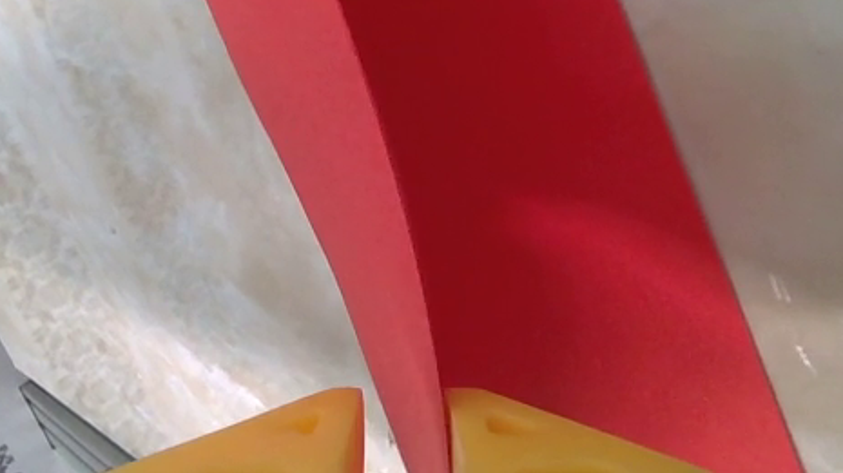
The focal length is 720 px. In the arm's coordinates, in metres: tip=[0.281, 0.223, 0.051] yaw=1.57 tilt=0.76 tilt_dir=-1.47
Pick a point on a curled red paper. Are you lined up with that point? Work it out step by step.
Curled red paper: pixel (546, 71)
Spot straight below the gripper: (572, 272)
Offset right in the picture ≈ -0.008 m
Offset up in the picture ≈ 0.034 m
Picture right, in the arm's axes = (cos(yaw), sin(yaw)) = (cos(1.57), sin(1.57)) = (0.001, 1.000)
Picture up, in the arm's axes = (-sin(yaw), cos(yaw)) = (-1.000, 0.001)
Move = offset right × picture right + offset up × picture up = -0.008 × (0.001, 1.000) + 0.034 × (-1.000, 0.001) = (-0.034, -0.008) m
Target = tip + move = (0.281, 0.223) + (-0.034, -0.008) = (0.247, 0.215) m
Length of the move = √((-0.034)² + (-0.008)²) = 0.035 m
Lined up (within 0.02 m)? 0.035 ≥ 0.02, so no
